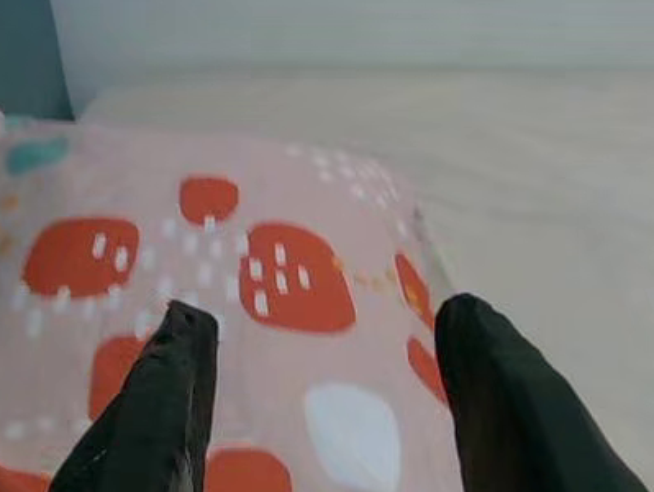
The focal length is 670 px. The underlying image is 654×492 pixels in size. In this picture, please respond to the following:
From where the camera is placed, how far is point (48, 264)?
34.6 cm

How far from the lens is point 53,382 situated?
0.293 metres

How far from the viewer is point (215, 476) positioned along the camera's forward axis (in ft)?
0.873

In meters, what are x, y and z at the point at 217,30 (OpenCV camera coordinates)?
(-0.138, -0.269, 0.830)

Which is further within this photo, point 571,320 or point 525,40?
point 525,40

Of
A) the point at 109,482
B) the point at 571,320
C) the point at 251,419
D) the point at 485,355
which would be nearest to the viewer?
the point at 109,482

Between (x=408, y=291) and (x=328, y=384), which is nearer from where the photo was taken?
(x=328, y=384)

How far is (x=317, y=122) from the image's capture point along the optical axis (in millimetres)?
779

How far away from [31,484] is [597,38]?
2.918 feet

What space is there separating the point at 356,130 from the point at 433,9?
211 mm

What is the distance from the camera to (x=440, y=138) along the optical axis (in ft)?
2.564

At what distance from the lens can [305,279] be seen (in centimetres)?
36.7

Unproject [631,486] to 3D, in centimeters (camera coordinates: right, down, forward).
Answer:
(3.1, 2.4, 7.0)

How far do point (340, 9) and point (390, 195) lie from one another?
418mm

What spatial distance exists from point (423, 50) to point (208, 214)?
22.81 inches

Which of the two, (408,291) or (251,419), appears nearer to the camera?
(251,419)

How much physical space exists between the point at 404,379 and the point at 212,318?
24.5 centimetres

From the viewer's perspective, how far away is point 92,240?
361 millimetres

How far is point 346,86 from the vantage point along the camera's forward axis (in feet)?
2.765

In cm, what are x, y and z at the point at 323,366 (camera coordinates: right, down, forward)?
(-0.2, 5.7, 31.9)

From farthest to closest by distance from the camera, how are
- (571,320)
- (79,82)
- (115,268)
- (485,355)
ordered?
(79,82) → (571,320) → (115,268) → (485,355)

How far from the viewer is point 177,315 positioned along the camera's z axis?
0.100 m

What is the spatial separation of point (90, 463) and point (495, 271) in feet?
1.849
